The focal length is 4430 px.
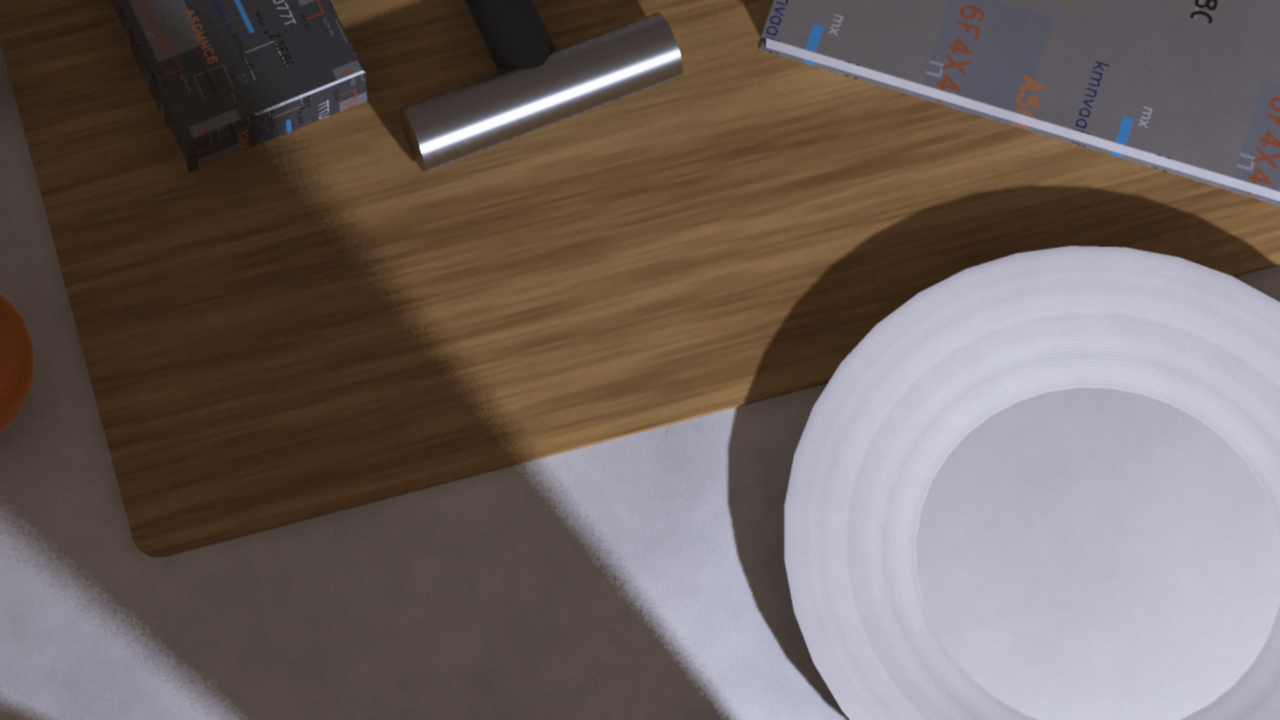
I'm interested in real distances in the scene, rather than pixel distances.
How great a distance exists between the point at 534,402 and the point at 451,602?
87mm

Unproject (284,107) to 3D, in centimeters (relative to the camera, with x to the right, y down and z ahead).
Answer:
(-13.9, -9.8, 172.7)

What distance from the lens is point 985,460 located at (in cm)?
170.2

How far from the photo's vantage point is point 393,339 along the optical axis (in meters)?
1.716

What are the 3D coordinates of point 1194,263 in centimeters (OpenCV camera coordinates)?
(21.5, -3.7, 171.6)

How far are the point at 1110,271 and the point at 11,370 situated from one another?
423 mm

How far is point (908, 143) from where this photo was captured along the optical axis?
175.5 cm

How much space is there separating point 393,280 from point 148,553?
14.6cm

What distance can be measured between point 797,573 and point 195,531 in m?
0.229

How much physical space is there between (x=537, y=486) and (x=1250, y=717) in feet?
0.931

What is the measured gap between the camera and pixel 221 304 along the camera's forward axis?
5.642 feet

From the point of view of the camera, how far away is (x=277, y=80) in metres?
1.728

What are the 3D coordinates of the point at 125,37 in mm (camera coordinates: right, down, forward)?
(-204, -128, 1760)

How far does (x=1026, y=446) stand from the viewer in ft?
5.594

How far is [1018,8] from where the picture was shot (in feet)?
5.794

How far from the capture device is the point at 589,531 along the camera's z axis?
1690 mm

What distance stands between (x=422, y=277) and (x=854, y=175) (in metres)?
0.176

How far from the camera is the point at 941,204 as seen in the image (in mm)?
1746
